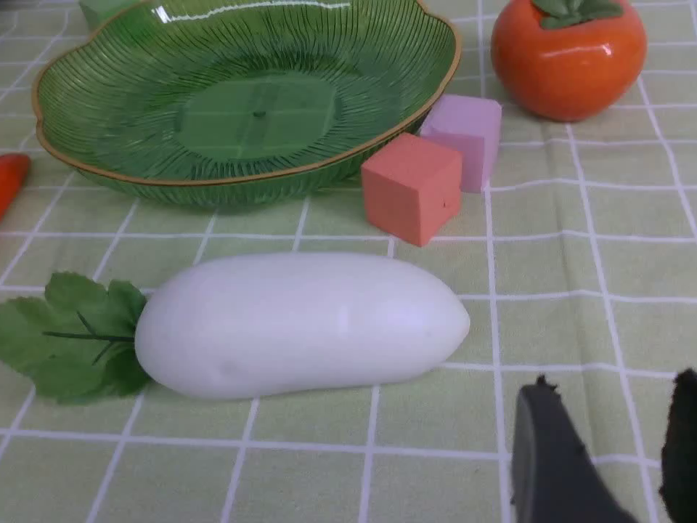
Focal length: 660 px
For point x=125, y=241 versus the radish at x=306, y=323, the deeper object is point x=125, y=241.
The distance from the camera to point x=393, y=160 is 12 inches.
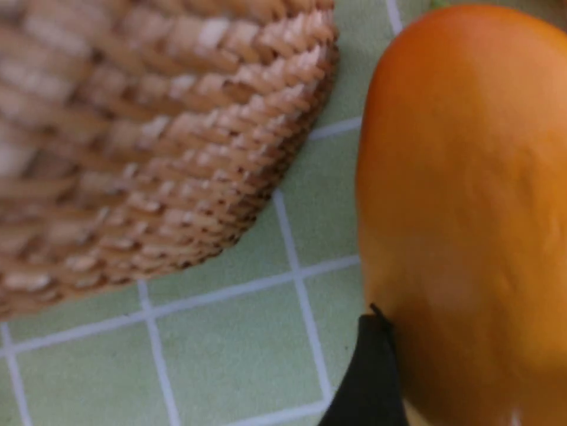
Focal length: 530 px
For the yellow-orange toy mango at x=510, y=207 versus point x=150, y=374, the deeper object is point x=150, y=374.
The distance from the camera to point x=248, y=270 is 6 inches.
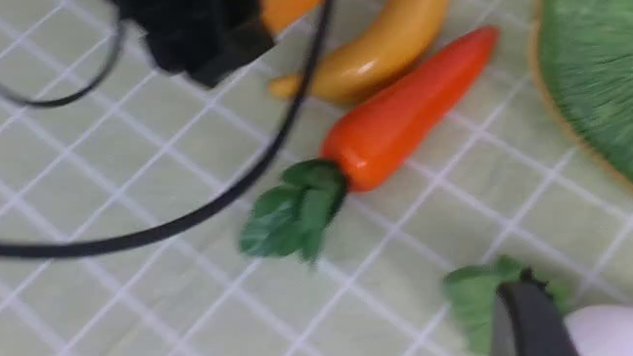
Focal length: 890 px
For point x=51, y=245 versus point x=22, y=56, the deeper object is point x=22, y=56.
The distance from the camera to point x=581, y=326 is 16 inches.
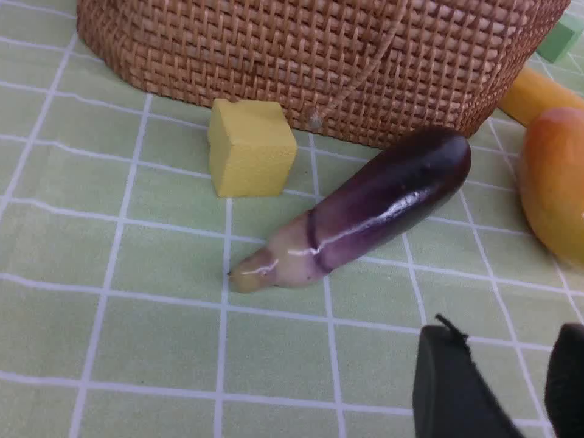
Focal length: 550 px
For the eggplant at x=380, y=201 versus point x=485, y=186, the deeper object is point x=485, y=186.
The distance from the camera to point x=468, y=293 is 11 inches.
